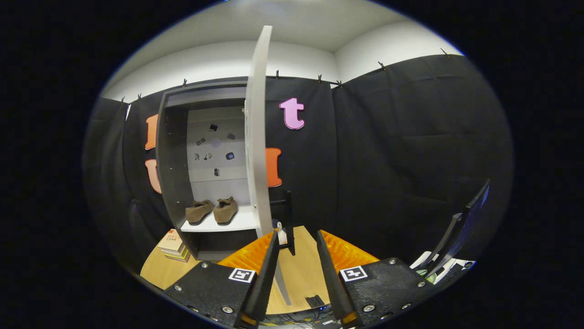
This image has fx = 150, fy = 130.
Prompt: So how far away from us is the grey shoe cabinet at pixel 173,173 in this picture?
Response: 0.492 metres

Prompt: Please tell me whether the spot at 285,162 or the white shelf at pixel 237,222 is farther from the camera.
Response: The spot at 285,162

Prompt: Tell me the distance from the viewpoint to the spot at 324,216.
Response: 1.188 metres

